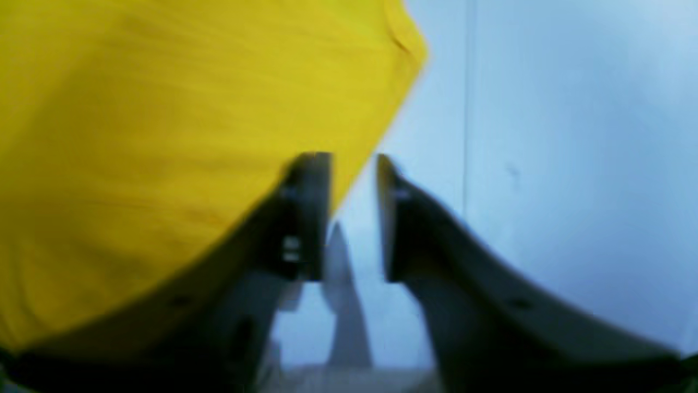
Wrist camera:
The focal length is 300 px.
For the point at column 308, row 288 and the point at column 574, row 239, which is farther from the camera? the point at column 574, row 239
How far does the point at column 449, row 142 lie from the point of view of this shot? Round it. 8 inches
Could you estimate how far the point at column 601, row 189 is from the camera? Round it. 8 inches
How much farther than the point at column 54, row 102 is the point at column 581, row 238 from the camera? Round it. 2 inches
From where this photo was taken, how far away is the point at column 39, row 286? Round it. 5 inches
